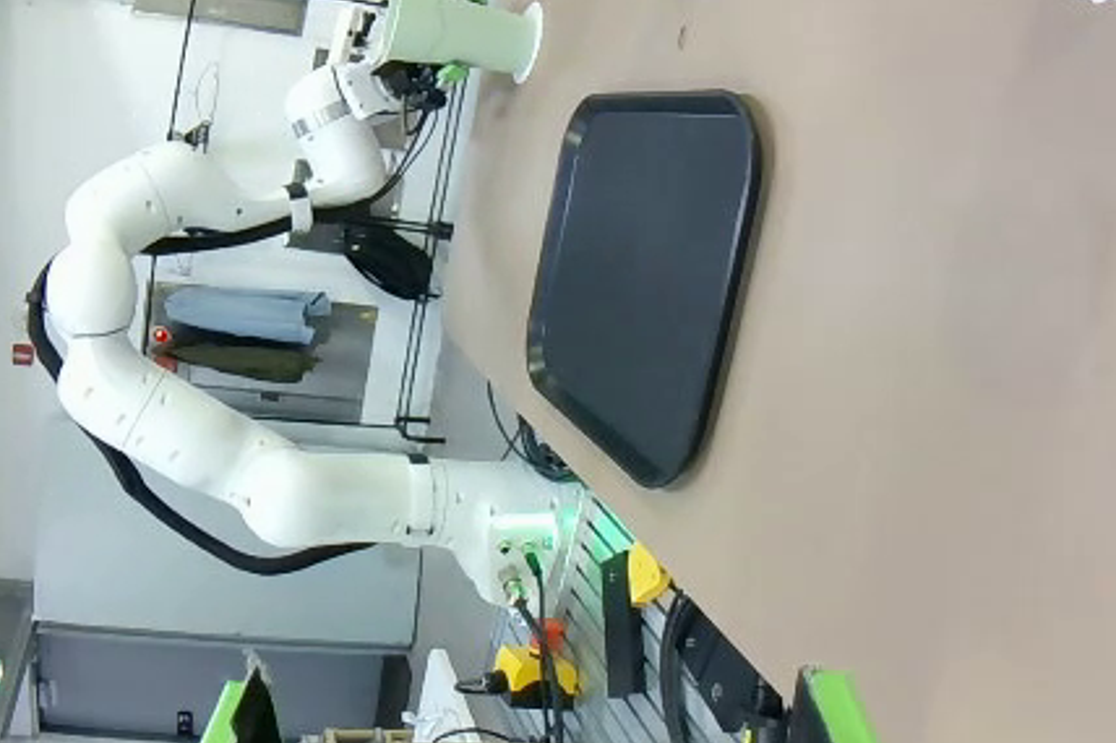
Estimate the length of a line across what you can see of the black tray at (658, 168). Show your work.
Physical span ≈ 26.4 cm
Edge pixels: (604, 450), (675, 95)
Span in the image = sqrt((675 - 604)^2 + (450 - 95)^2) = 362 px
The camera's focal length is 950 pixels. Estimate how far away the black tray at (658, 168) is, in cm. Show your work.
Distance from the camera = focal length * physical span / span in the image = 950 * 26.4 / 362 = 69.3 cm
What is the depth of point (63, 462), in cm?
422.1
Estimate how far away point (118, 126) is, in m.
3.911
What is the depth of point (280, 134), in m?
4.136
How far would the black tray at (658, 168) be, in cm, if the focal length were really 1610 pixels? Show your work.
Distance from the camera = focal length * physical span / span in the image = 1610 * 26.4 / 362 = 117.4 cm
